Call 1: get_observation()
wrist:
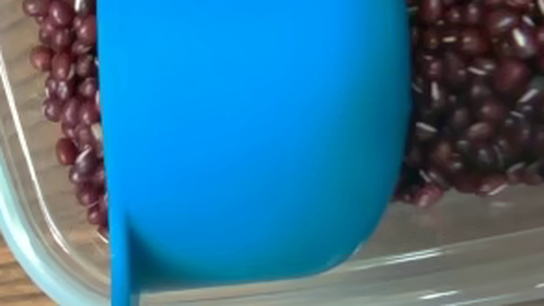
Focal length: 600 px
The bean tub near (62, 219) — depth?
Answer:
144 millimeters.
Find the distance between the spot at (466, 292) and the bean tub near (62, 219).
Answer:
91 millimeters.
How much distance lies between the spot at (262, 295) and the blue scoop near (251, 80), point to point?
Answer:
57 millimeters.
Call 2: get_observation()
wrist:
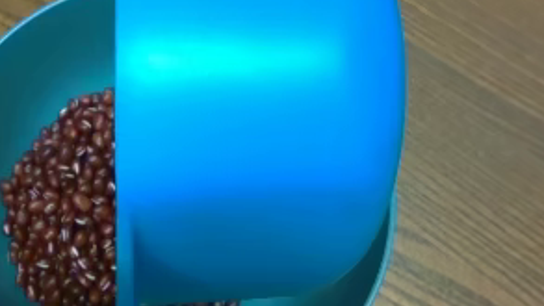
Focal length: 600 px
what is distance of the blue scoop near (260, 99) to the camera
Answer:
77 millimeters.
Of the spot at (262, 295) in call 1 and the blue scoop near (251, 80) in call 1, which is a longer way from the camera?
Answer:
The spot at (262, 295) in call 1.
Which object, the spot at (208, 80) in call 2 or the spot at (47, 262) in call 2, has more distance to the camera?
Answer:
The spot at (47, 262) in call 2.
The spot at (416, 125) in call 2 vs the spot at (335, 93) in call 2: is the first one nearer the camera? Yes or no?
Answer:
No.
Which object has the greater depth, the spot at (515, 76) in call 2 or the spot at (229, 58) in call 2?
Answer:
The spot at (515, 76) in call 2.
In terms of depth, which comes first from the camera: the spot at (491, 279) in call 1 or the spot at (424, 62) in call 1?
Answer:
The spot at (491, 279) in call 1.
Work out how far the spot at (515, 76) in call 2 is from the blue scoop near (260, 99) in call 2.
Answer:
335 millimeters.
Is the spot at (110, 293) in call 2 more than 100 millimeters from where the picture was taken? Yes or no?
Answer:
Yes.
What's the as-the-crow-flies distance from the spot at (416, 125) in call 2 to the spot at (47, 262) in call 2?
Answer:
218 millimeters.
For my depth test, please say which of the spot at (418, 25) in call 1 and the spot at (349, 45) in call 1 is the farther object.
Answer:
The spot at (418, 25) in call 1.
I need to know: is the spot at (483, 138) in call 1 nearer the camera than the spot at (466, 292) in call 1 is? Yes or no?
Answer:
No.
